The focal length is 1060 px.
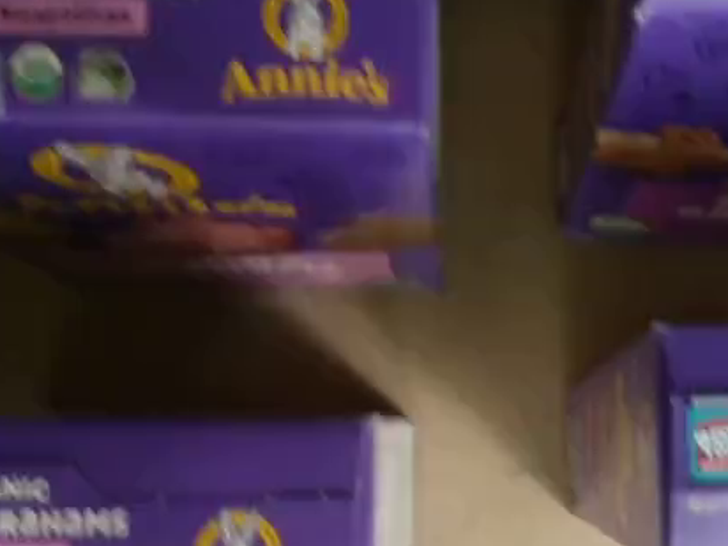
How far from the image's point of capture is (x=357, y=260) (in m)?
0.328

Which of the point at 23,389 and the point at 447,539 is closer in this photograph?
the point at 447,539

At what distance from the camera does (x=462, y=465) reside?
1.272ft

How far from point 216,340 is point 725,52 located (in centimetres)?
23.7

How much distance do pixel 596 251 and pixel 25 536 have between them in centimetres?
25.5

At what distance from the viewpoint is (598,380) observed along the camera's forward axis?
0.291m

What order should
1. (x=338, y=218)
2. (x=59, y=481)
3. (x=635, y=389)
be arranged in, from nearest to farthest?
(x=59, y=481), (x=635, y=389), (x=338, y=218)

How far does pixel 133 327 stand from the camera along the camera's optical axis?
0.411 meters

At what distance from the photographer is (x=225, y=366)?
1.324 ft

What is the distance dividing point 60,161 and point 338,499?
9.7cm

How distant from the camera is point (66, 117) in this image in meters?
0.210

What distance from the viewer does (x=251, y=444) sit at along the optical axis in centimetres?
19.4

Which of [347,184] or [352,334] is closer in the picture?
[347,184]

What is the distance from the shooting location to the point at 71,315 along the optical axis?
1.361 ft

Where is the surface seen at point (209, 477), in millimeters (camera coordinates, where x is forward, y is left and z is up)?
(193, 28, -37)

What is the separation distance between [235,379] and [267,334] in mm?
20

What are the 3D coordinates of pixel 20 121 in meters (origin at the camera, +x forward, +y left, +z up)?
(0.211, 0.065, 0.028)

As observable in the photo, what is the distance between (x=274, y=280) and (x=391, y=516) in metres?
0.150

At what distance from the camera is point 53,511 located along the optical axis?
7.64 inches

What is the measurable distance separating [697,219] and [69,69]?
220 mm

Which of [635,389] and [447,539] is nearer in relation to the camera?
[635,389]

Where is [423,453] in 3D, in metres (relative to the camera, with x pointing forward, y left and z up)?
(0.389, -0.022, -0.066)

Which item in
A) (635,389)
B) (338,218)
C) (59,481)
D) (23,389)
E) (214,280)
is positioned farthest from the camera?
(23,389)
